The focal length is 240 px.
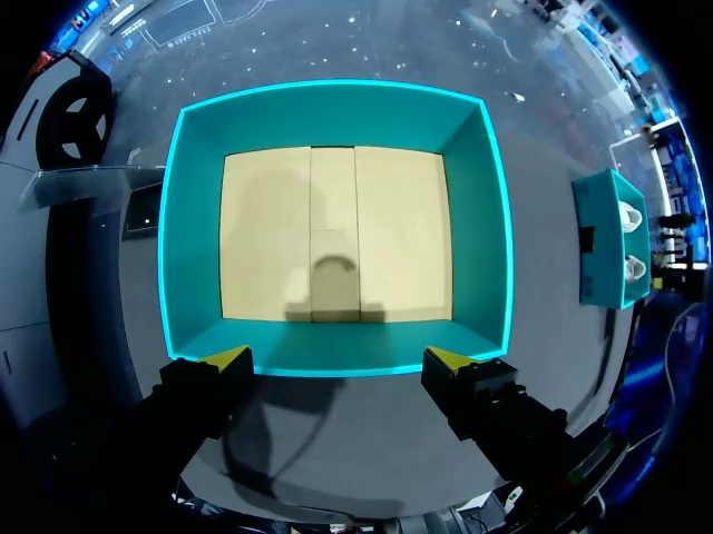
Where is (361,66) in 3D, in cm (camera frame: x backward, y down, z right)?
(-33.5, -38.5, 2.8)

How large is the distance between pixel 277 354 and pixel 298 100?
0.924ft

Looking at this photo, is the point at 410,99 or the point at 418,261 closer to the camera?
the point at 410,99

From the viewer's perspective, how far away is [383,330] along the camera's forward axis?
29.4 cm

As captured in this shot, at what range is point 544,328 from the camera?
1.146 ft

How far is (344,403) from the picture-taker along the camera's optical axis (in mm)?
338

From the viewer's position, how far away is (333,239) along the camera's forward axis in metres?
0.33

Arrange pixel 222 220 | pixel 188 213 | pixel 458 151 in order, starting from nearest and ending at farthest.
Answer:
pixel 188 213, pixel 458 151, pixel 222 220

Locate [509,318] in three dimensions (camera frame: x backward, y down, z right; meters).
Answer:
(-0.203, 0.058, 0.174)

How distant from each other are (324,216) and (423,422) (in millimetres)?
395

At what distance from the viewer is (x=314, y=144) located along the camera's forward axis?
0.32 metres

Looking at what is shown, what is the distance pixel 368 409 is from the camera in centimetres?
33.9

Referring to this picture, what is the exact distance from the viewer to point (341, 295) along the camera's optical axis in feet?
1.09

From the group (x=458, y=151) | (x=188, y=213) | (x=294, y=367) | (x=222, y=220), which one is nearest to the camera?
(x=294, y=367)

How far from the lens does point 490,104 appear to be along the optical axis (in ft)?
1.12

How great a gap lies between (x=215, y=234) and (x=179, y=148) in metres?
0.14

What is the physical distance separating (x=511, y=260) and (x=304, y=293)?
0.27 meters

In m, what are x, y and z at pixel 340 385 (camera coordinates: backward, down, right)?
(-0.337, 0.190, -0.010)

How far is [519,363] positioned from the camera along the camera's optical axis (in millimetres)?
348

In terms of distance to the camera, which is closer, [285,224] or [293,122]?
[293,122]

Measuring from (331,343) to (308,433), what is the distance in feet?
0.76

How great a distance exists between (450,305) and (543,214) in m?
0.29

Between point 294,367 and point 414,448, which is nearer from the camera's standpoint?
point 294,367
